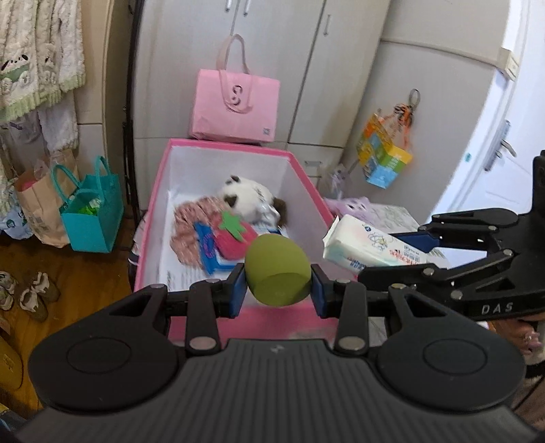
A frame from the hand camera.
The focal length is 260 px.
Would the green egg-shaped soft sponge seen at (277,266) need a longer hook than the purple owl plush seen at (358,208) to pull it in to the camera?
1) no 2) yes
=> 1
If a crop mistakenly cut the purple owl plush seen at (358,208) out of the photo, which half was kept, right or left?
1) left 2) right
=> 1
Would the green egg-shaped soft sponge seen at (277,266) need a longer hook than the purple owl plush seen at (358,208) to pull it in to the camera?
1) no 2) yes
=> 1
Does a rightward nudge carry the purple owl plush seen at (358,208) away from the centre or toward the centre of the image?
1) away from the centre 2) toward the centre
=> 1
